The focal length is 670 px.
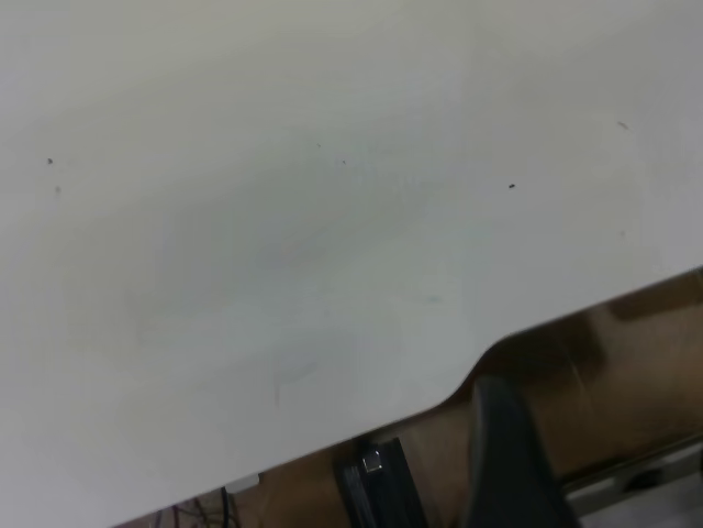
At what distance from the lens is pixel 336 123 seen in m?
0.44

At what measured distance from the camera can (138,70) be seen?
0.45m

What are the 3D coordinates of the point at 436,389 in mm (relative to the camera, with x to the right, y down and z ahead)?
(46, 70, 398)

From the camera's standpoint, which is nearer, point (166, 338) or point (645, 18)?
point (166, 338)

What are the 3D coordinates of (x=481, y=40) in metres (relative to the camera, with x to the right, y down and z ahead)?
(0.082, -0.155, 0.451)

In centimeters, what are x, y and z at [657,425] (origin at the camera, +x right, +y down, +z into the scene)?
(52.2, 26.8, 118.9)

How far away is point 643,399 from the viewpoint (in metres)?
1.20

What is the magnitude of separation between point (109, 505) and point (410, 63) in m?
0.33

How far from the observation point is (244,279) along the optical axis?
41.5 cm

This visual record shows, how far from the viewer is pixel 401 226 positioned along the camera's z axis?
42.2 centimetres

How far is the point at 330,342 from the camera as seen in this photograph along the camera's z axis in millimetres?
406

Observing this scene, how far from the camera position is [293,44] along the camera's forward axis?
0.45m

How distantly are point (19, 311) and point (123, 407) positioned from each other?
3.48 inches

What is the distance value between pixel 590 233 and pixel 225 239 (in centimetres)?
22.7

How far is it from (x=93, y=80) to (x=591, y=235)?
1.102 feet

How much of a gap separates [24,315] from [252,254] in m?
0.14

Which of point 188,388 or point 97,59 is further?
point 97,59

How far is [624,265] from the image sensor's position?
0.41m

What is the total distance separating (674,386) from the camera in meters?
1.21

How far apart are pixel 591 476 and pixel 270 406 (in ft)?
2.58
